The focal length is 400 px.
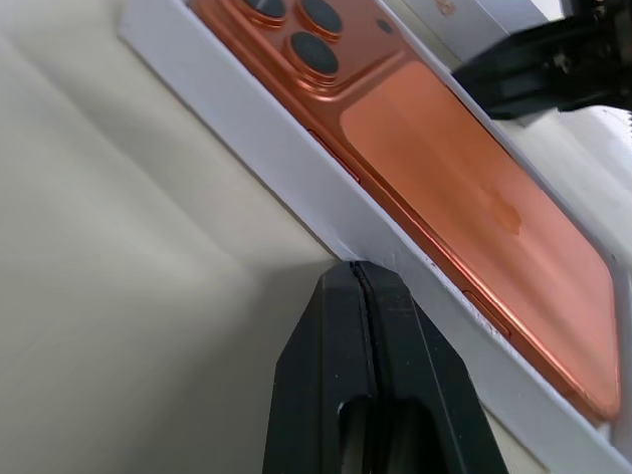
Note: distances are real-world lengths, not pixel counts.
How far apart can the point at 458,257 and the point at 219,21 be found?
79mm

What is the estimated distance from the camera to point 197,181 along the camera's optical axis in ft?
0.300

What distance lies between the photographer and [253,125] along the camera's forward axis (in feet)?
0.305

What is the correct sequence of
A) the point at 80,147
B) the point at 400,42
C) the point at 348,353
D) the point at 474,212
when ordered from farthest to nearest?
the point at 400,42, the point at 474,212, the point at 80,147, the point at 348,353

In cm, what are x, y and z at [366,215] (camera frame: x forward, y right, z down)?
(9.1, 1.1, -0.5)

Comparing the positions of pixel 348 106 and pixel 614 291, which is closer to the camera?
pixel 348 106

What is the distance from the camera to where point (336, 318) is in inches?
2.62

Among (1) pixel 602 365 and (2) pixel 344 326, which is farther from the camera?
(1) pixel 602 365

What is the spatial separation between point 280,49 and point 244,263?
0.170 feet

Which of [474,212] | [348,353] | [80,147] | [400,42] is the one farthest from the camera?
[400,42]

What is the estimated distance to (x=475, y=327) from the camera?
0.090 metres

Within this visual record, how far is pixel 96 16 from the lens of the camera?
101mm

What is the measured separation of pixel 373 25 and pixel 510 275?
0.090m

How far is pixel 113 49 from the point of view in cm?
9.7

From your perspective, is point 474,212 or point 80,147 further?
point 474,212

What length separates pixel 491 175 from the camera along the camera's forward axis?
0.125 m

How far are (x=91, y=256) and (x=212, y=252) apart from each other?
23 millimetres

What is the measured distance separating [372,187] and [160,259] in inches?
1.96

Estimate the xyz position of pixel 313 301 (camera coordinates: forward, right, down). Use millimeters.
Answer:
(74, 0, 12)

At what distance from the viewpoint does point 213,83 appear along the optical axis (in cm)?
9.2

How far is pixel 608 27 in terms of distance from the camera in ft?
0.464

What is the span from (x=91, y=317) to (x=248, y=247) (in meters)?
0.034

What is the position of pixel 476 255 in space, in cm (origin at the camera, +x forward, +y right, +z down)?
(9.8, 4.0, 0.5)
